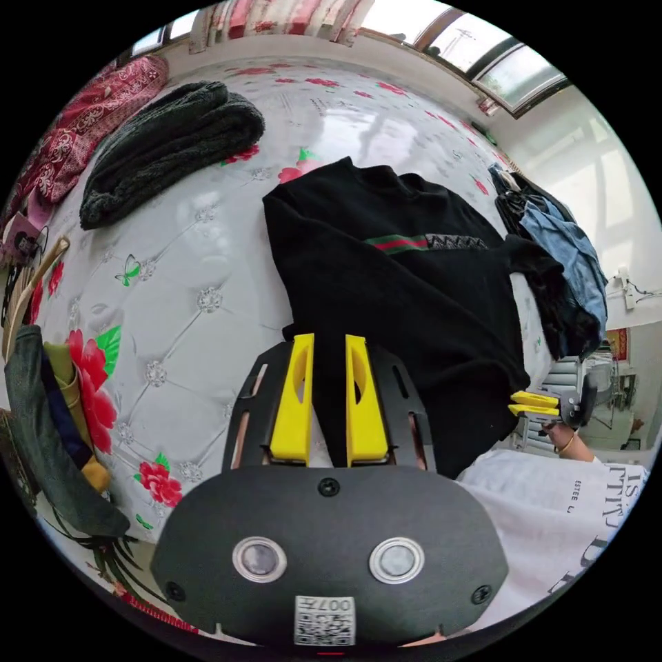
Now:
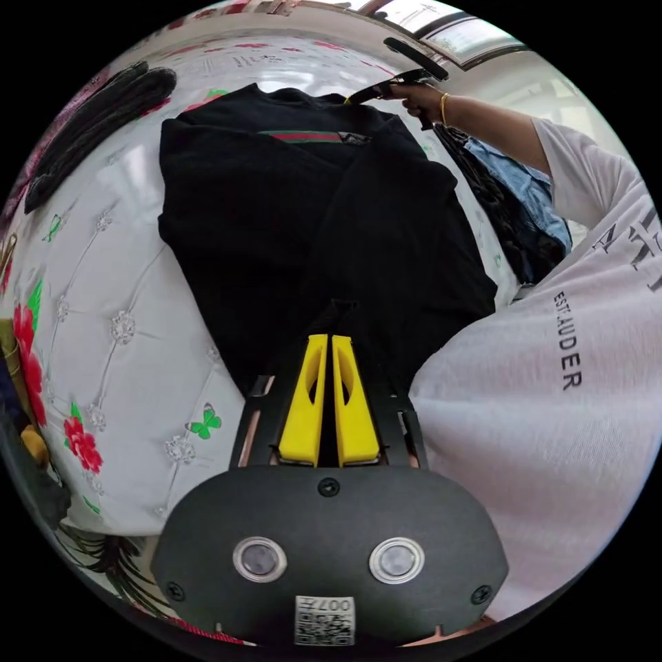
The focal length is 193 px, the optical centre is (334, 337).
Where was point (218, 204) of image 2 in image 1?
[339, 335]
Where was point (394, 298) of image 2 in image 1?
[449, 407]
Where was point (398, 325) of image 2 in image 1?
[447, 426]
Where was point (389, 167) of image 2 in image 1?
[464, 278]
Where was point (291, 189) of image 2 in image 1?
[394, 320]
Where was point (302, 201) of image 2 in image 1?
[401, 333]
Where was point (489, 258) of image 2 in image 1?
[530, 346]
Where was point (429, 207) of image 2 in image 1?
[490, 317]
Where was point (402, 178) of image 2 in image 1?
[473, 290]
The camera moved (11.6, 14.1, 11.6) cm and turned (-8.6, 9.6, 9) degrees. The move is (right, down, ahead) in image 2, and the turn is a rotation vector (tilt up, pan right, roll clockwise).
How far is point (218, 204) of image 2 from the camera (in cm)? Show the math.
Match in image 1: (339, 335)
Lens distortion: too large to triangulate
Depth by eye ≈ 21.1 cm
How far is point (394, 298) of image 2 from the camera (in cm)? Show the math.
Match in image 1: (449, 407)
Lens distortion: too large to triangulate
Depth by eye ≈ 35.3 cm
